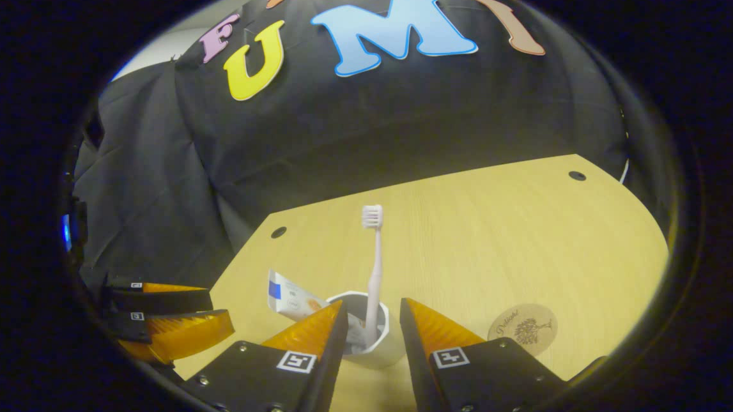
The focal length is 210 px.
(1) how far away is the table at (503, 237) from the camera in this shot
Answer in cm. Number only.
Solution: 28.4
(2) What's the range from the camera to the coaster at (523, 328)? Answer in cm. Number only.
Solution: 13.6
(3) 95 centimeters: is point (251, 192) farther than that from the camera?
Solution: nope
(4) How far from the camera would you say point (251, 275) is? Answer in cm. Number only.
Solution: 48.9
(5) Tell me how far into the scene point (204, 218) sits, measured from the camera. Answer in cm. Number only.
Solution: 75.0
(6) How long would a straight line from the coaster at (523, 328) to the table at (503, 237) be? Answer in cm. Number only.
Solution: 17.9
